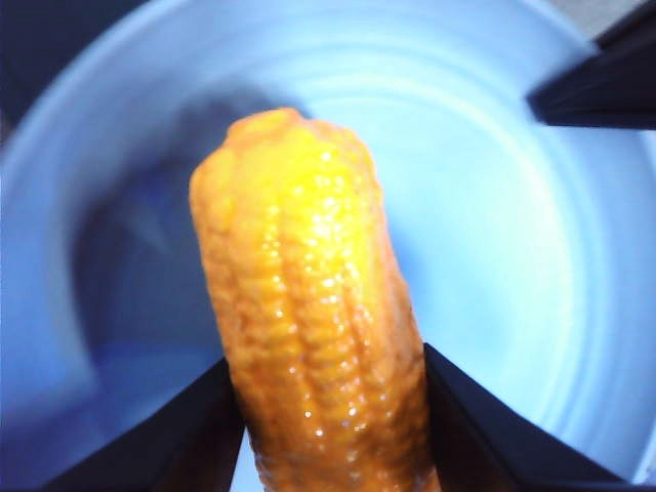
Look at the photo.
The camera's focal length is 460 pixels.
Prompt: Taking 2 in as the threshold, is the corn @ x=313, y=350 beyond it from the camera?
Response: Yep.

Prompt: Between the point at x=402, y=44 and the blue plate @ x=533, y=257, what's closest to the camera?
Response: point at x=402, y=44

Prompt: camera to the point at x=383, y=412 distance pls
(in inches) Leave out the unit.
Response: 4

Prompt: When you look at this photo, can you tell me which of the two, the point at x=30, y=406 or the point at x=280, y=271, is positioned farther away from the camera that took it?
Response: point at x=30, y=406

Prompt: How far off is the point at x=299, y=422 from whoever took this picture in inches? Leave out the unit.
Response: 4

